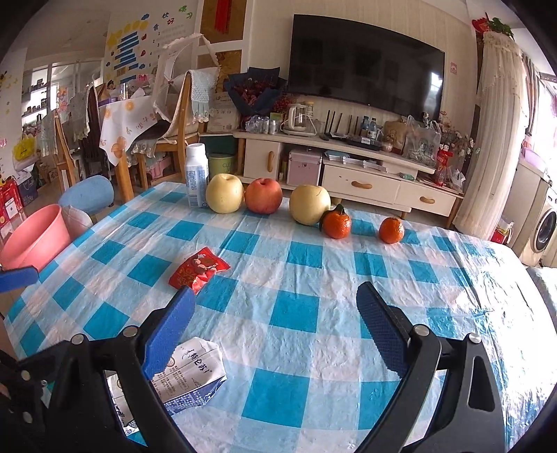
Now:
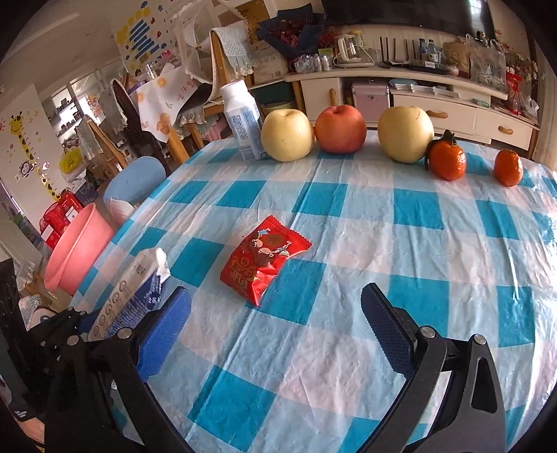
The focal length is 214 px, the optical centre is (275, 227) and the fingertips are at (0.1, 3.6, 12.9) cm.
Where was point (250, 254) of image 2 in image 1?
[192, 267]
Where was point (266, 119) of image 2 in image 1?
[212, 179]
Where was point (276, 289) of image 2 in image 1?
[206, 291]
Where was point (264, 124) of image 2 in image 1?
[210, 182]
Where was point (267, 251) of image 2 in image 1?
[203, 266]
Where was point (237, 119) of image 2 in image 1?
[192, 173]
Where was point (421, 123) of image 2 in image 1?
[320, 198]
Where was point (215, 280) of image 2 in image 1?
[164, 283]
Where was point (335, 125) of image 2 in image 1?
[259, 193]
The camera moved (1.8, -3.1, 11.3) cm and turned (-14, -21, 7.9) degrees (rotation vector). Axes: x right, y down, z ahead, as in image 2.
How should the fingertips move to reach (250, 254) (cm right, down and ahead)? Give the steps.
Same point in image 1: (192, 267)
Lens distortion: too large to triangulate
Depth by eye ~ 17.6 cm
Right of the camera = (x - centre x) * depth / focal length = (250 - 275) * 17.6 / 214 = -2.1 cm
Down from the camera = (y - centre y) * depth / focal length = (254 - 227) * 17.6 / 214 = 2.2 cm
Offset = (right, down, depth) - fingertips = (-2.1, 2.2, 17.6) - (0.1, 3.6, 12.9) = (-2.2, -1.4, 4.7) cm
If I closed now, would that point be between the fingertips? no
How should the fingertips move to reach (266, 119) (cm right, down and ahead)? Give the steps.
Same point in image 1: (212, 179)
Lens distortion: too large to triangulate
Depth by eye ~ 28.4 cm
Right of the camera ~ -1.3 cm
Down from the camera ~ -15.7 cm
Offset = (right, down, depth) - fingertips = (-1.3, -15.7, 28.4) - (0.1, 3.6, 12.9) = (-1.4, -19.3, 15.5) cm
If I closed now, would that point be between the fingertips? no
